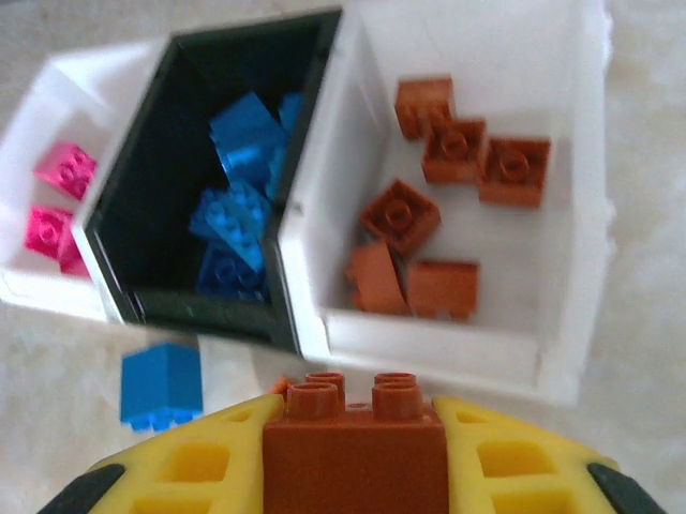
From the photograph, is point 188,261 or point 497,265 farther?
point 188,261

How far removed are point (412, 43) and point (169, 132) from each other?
0.505 ft

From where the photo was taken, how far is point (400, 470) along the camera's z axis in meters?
0.066

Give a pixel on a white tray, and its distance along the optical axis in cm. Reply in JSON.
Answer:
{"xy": [450, 345], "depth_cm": 17.6}

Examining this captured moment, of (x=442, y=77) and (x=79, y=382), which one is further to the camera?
(x=79, y=382)

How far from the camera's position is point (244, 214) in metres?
0.234

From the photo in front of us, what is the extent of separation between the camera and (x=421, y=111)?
243 millimetres

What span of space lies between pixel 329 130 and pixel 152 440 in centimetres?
15.7

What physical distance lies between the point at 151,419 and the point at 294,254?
131mm

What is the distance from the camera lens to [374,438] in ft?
0.224

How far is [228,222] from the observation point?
232 mm

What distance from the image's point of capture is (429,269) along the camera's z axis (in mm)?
195

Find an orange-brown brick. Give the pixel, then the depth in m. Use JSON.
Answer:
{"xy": [354, 462], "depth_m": 0.068}

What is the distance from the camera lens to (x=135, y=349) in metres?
0.282

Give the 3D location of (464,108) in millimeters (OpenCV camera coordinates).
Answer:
(75, -94, 258)

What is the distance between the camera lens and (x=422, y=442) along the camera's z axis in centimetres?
6.9

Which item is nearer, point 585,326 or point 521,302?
point 585,326

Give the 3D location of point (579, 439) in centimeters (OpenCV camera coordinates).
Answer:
(10.4, 7.9, 18.4)

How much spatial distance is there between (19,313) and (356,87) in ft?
1.042
